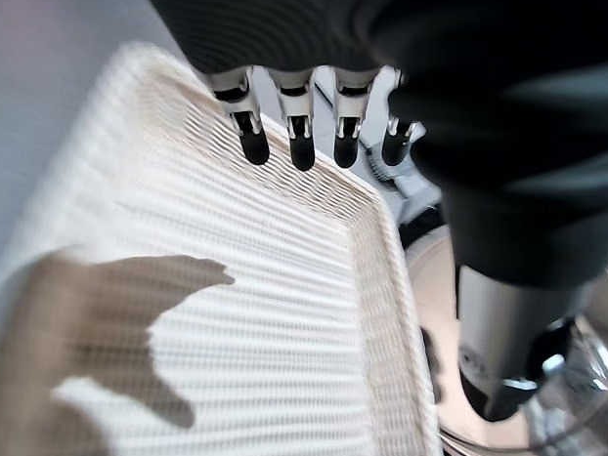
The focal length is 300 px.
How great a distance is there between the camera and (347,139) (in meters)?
0.160

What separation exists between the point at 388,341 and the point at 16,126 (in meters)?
0.412

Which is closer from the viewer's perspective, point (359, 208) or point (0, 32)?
point (0, 32)

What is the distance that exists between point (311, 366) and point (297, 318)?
51mm

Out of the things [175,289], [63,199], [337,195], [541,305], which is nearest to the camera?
[541,305]

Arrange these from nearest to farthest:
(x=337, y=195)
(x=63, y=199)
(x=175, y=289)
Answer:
(x=63, y=199)
(x=175, y=289)
(x=337, y=195)

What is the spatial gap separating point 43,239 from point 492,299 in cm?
25.2

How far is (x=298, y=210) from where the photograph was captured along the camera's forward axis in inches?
15.40

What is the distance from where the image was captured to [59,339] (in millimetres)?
199

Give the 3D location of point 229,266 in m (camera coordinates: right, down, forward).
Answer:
(-0.075, 0.039, 0.304)

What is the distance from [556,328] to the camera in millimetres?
67

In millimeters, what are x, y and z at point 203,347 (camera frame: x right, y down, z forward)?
(-86, 102, 254)

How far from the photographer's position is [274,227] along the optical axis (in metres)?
0.367

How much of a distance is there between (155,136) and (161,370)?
0.209 m

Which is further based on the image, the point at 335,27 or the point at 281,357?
the point at 281,357

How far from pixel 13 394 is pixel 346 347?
0.946ft

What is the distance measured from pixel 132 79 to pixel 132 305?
19.1cm

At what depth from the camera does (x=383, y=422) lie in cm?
32.3

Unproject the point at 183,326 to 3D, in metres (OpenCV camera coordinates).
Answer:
(-0.102, 0.083, 0.252)

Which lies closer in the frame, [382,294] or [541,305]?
[541,305]

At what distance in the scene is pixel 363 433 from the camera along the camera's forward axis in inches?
12.42

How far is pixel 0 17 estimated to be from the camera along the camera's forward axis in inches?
10.84

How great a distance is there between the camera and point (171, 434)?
216 millimetres
